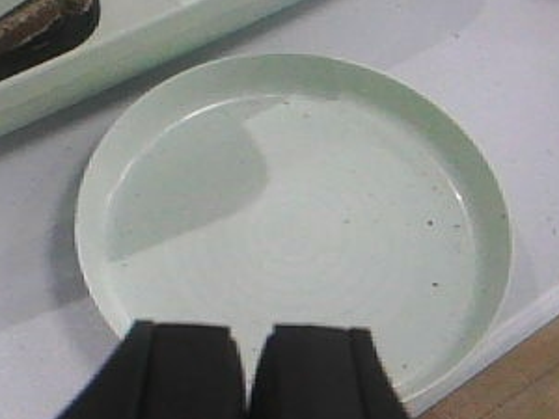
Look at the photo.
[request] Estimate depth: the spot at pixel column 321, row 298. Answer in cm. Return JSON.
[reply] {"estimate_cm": 38.4}
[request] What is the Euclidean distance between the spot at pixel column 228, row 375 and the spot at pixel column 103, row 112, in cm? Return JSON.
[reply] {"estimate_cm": 34.7}
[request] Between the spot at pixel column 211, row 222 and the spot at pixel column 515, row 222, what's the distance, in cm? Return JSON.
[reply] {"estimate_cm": 13.8}
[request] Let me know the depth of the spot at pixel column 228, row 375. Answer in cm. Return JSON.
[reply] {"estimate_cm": 10.2}
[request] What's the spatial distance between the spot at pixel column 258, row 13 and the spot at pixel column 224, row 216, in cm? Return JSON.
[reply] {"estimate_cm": 10.5}
